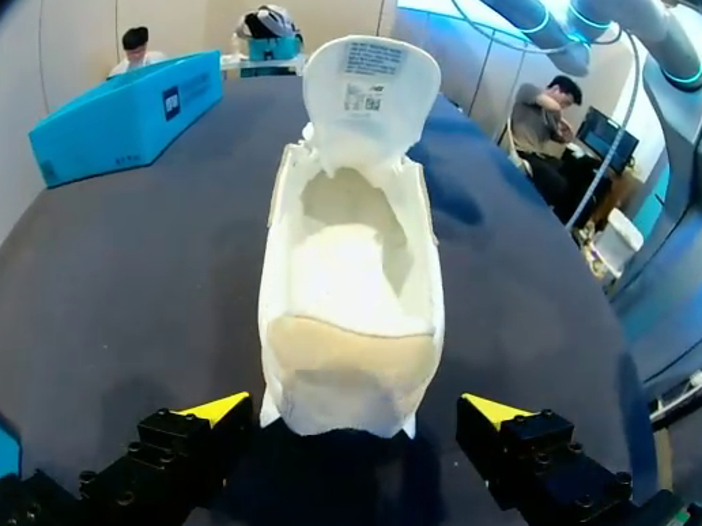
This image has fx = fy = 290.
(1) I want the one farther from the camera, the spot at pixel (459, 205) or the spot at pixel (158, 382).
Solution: The spot at pixel (459, 205).
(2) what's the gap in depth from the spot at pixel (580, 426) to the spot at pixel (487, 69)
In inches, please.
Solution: 54.8 inches.
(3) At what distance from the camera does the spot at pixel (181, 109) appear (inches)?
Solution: 16.0 inches.
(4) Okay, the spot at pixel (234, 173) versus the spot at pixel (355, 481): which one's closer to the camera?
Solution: The spot at pixel (355, 481).
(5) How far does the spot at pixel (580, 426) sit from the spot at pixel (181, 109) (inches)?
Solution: 27.8 inches.
